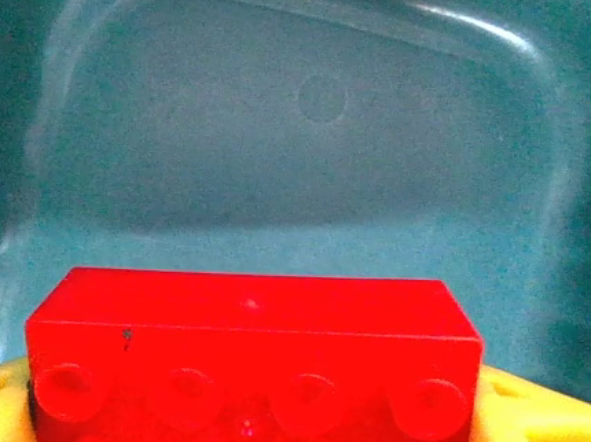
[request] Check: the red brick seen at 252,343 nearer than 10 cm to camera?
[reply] Yes
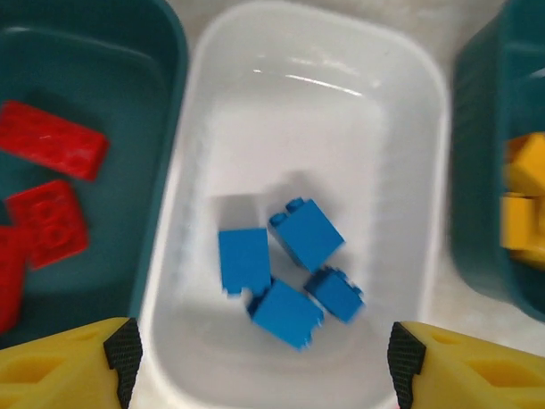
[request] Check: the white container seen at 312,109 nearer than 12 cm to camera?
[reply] No
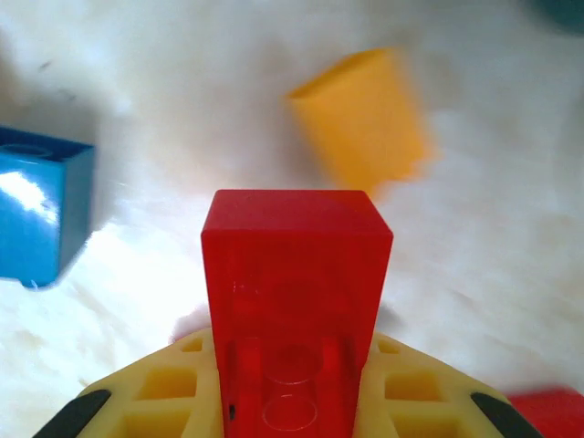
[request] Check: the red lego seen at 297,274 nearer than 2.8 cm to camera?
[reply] No
